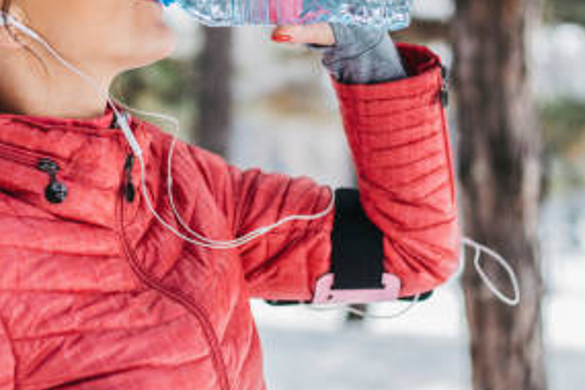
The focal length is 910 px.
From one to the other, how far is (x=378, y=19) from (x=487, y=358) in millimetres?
2125

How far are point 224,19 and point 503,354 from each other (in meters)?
2.12

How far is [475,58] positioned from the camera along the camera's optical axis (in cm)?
345

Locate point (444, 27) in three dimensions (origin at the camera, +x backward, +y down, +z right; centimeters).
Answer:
(-1130, -208, 188)

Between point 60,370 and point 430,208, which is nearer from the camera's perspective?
point 60,370

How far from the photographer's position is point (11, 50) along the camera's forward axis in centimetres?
148

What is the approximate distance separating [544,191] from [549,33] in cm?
258

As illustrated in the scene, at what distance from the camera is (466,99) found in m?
3.45

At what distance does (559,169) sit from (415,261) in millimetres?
16245

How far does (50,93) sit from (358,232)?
64 centimetres

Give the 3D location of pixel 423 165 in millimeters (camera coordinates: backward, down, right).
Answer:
(-1681, -55, 240)

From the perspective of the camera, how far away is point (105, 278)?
1.36 meters

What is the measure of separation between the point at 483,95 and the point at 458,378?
6.60 metres

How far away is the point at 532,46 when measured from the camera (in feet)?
11.4

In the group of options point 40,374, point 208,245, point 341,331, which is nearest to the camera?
point 40,374

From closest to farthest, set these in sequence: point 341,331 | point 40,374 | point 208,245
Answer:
point 40,374
point 208,245
point 341,331

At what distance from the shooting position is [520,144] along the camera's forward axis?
11.3 ft

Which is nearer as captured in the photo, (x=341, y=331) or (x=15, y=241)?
(x=15, y=241)

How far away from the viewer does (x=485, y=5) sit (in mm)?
3414

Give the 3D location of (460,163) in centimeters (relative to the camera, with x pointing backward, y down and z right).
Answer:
(-350, -12, 64)

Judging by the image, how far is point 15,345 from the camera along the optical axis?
4.04 feet

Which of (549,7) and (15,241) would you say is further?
(549,7)

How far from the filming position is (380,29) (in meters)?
1.60
